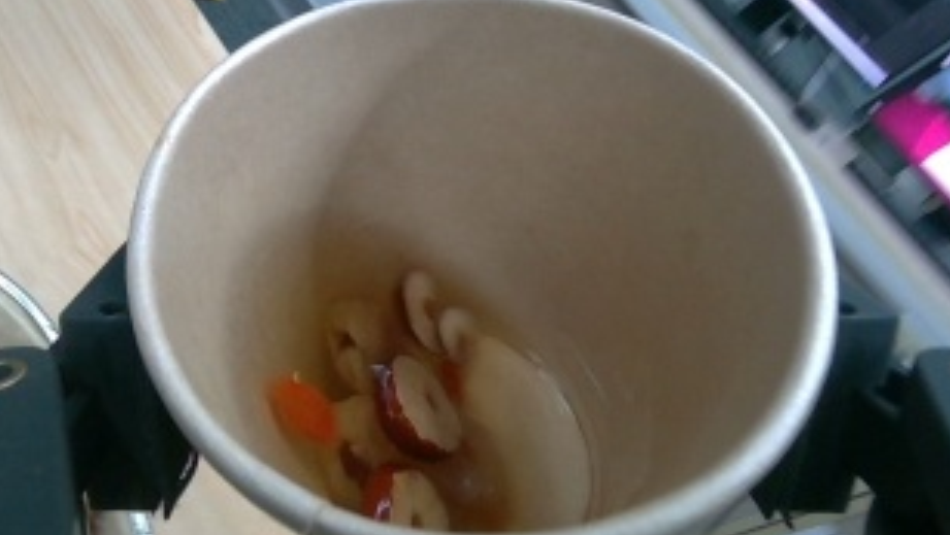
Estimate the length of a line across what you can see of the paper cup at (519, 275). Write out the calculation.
True size ≈ 7.1 cm
Endpoints: (131, 275), (837, 275)
Size in pixels = 837 - 131 = 706 px
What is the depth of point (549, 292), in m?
0.13
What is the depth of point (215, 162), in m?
0.09
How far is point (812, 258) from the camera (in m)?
0.07
